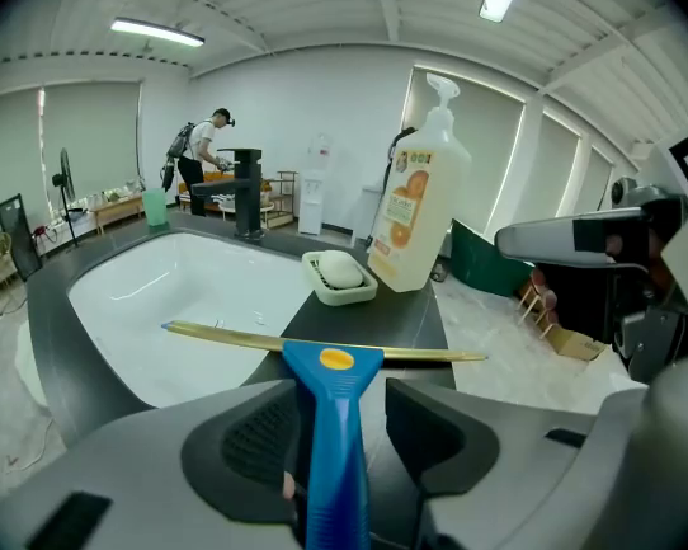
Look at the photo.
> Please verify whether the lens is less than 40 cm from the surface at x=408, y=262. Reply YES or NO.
YES
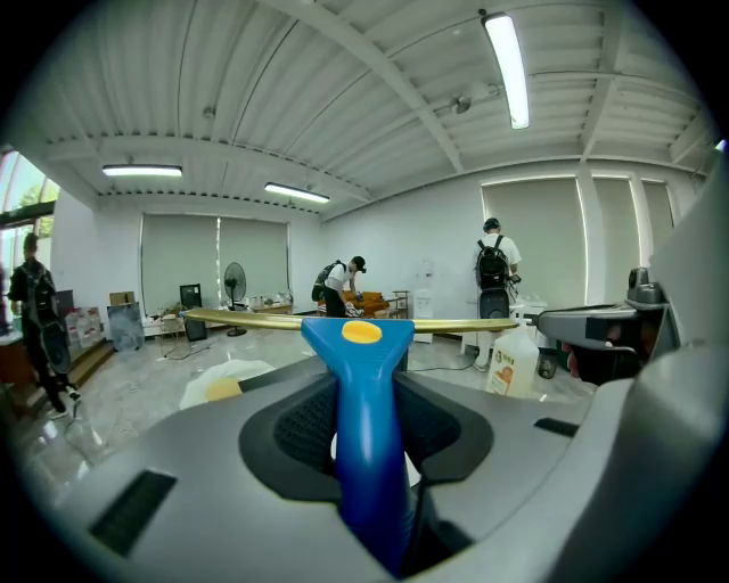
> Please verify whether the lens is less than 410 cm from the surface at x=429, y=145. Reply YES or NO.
YES
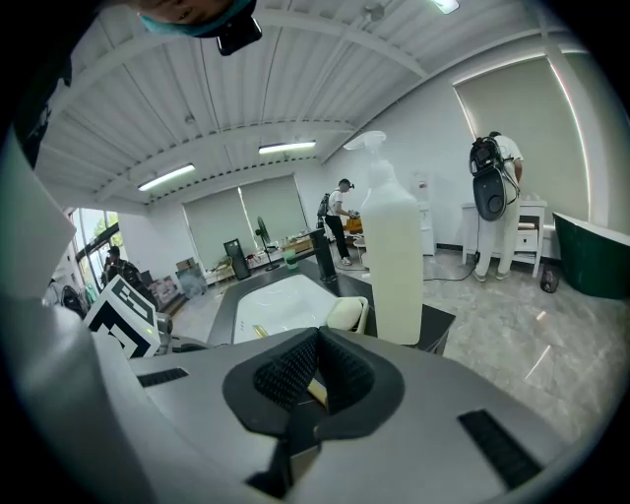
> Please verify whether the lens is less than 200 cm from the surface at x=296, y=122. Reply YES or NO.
NO
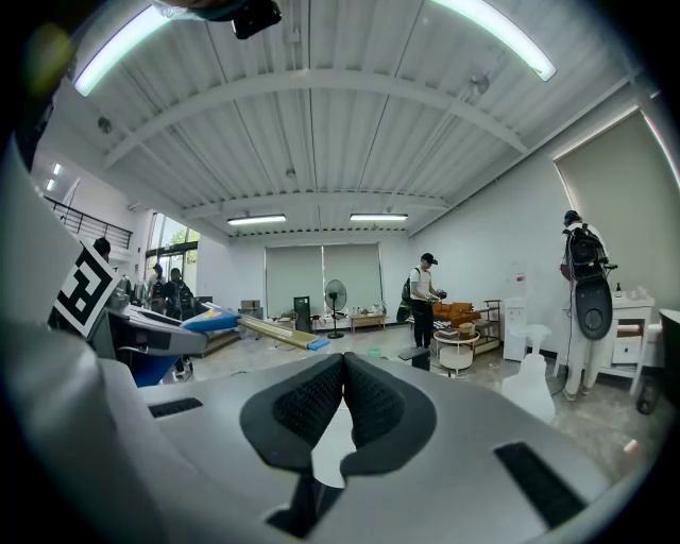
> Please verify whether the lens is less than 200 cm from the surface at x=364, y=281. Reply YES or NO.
NO
